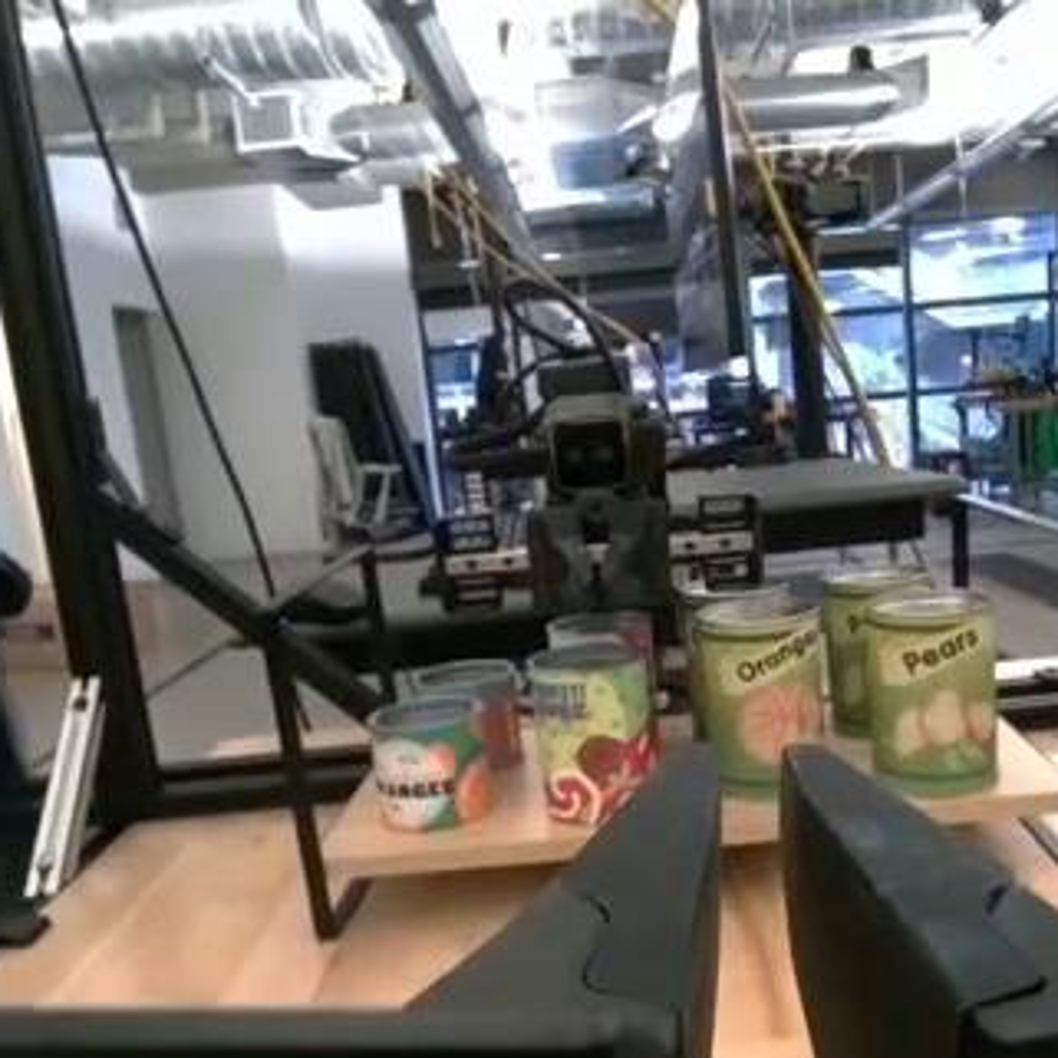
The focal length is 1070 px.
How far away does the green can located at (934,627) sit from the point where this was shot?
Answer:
roughly 0.547 metres
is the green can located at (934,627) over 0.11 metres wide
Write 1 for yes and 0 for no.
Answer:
0
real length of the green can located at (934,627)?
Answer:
roughly 0.106 metres
